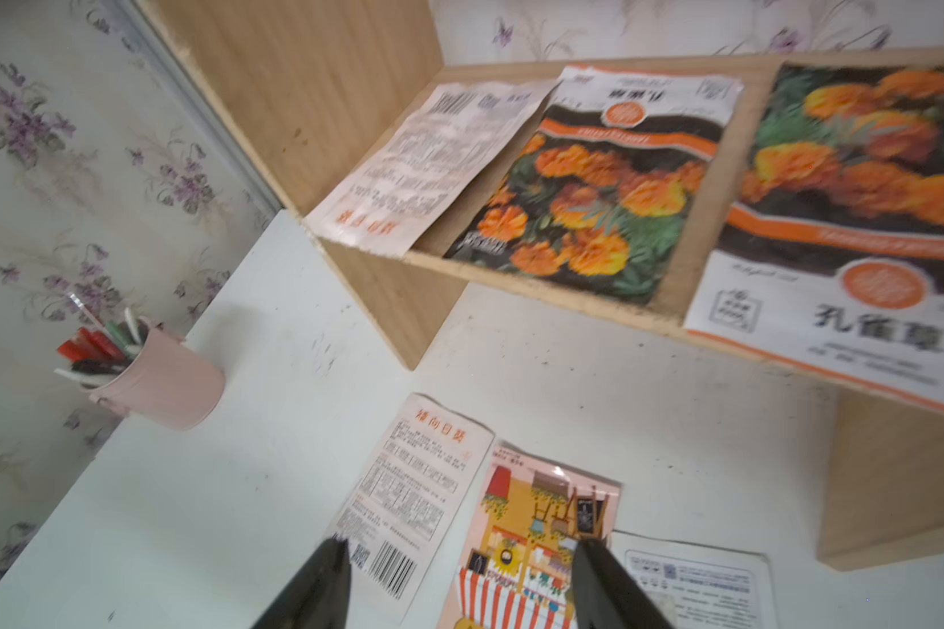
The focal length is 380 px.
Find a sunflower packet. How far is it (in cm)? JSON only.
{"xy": [581, 222], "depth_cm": 19.4}
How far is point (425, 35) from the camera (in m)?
0.325
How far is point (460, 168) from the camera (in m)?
0.247
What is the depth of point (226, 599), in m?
0.373
